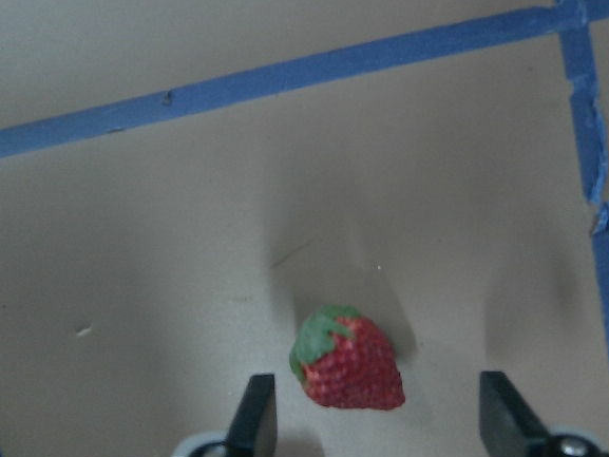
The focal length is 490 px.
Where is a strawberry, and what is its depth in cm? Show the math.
Position in the image: (343, 365)
Endpoints: (290, 355), (394, 358)
Span in the image = sqrt((394 - 290)^2 + (358 - 355)^2) = 104 px
Physical span: about 3.3 cm
Depth = focal length * physical span / span in the image = 490 * 3.3 / 104 = 15.5 cm
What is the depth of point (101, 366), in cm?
18.2
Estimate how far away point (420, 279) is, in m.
0.171
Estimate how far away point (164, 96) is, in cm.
17.1
